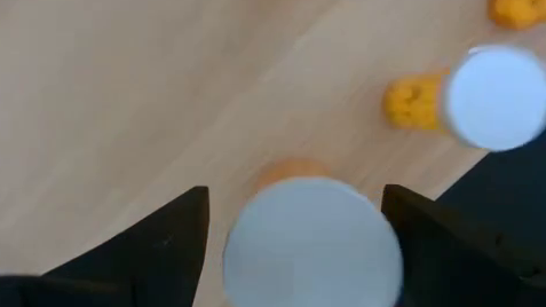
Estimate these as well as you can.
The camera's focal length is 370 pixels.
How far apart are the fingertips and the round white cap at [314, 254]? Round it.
0.02 m.
